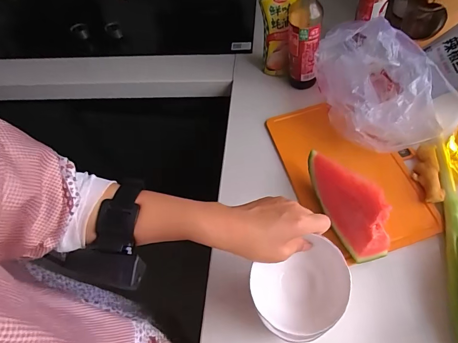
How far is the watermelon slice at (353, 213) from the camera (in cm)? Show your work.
Edge pixels: (313, 150), (374, 259)
Physical span ~ 19.0 cm
Span in the image = sqrt((374 - 313)**2 + (259 - 150)**2) = 125 px
Focal length ~ 320 px
Depth = focal length * physical span / span in the image = 320 * 19.0 / 125 = 48.6 cm
